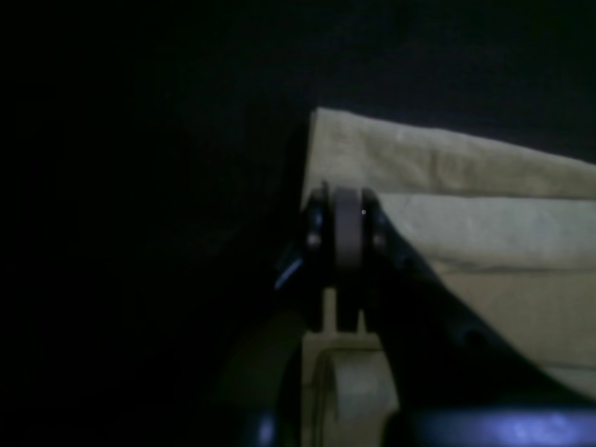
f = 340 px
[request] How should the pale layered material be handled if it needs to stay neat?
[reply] Grip it gently and keep it level so the layers don't slip or come undone.
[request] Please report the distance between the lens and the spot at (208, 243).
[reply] 16.8 cm.
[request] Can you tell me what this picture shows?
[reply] It is a dim close-up of pale, layered material that looks like folded cloth, with a dark gripper in front of it and a black background.
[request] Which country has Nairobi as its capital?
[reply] Nairobi is the capital of Kenya.
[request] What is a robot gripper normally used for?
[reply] It is used to grasp, hold and move objects.
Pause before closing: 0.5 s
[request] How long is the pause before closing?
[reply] 0.5 seconds
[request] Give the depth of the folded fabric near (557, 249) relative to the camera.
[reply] Roughly 14.9 cm.
